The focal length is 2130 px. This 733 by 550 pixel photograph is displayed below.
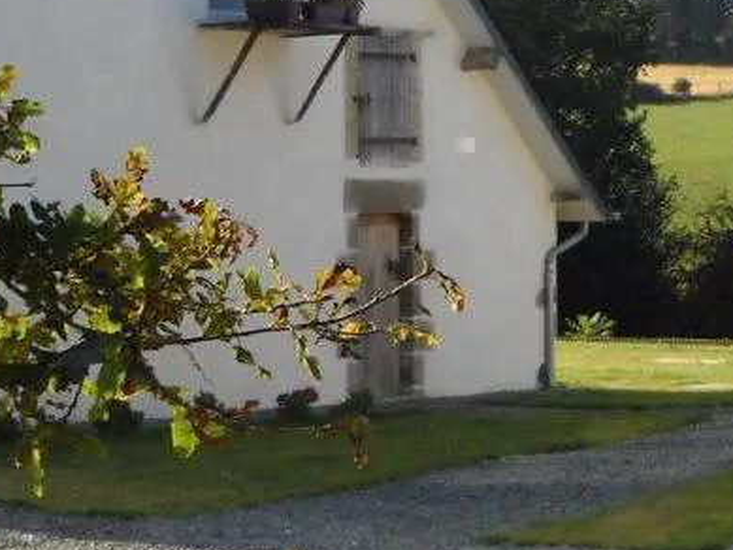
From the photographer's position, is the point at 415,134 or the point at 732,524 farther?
the point at 415,134

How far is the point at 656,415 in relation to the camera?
15189mm

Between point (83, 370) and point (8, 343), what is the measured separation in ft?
1.29

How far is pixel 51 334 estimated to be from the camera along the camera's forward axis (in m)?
2.67

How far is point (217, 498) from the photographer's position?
10670mm

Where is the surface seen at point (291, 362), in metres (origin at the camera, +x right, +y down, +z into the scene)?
(-0.54, 0.63, 15.35)

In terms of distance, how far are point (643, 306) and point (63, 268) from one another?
28354 millimetres

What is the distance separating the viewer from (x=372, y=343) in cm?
1640

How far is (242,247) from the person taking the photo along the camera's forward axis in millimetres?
3026

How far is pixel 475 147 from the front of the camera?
1726cm

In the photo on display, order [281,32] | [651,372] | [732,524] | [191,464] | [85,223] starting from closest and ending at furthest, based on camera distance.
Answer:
1. [85,223]
2. [732,524]
3. [191,464]
4. [281,32]
5. [651,372]

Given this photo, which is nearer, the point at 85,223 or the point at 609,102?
the point at 85,223

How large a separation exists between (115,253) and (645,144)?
3177cm

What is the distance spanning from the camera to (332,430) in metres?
2.69

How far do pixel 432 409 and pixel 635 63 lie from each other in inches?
769

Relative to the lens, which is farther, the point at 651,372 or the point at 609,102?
the point at 609,102

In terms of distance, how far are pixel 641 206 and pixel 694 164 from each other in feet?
43.7

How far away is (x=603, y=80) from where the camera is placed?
3413 centimetres

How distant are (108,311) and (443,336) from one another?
14.6 meters

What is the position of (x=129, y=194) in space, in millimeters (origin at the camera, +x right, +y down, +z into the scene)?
(-302, -102, 2748)

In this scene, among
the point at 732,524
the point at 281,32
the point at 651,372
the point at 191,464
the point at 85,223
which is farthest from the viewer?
the point at 651,372

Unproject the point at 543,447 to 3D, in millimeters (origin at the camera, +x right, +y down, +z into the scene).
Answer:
(1086, 1058, 13060)

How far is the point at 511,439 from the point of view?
13.5 metres
